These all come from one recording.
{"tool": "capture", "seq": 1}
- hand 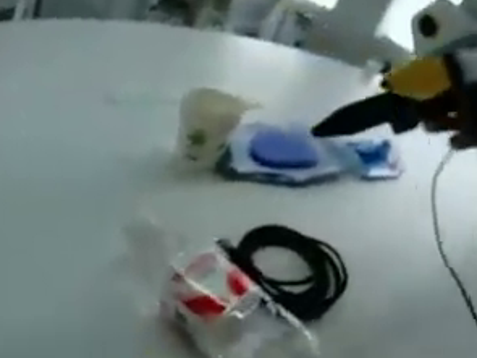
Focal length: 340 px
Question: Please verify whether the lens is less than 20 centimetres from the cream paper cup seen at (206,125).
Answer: no

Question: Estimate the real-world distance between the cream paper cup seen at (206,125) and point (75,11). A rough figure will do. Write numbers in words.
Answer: one hundred ten centimetres

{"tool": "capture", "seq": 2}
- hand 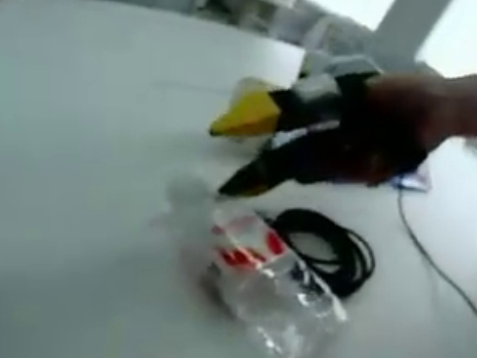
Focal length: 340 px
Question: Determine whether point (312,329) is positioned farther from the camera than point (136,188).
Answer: no

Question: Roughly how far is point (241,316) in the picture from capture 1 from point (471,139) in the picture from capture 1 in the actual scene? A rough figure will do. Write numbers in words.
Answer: twenty-five centimetres

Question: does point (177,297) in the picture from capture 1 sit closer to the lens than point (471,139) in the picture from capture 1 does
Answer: yes

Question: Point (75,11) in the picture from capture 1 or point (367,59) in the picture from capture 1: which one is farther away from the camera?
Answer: point (367,59) in the picture from capture 1

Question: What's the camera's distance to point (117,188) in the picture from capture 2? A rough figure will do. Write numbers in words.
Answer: thirty centimetres

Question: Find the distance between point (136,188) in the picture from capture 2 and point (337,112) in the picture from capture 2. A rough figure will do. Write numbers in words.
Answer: nineteen centimetres

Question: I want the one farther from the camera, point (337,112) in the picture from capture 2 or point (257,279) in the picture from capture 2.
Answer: point (337,112) in the picture from capture 2

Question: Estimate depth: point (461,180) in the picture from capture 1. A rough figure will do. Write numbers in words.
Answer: seventy-two centimetres

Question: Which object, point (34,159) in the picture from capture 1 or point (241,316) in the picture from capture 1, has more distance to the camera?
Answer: point (34,159) in the picture from capture 1

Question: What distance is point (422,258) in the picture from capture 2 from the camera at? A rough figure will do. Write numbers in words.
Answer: thirty-eight centimetres

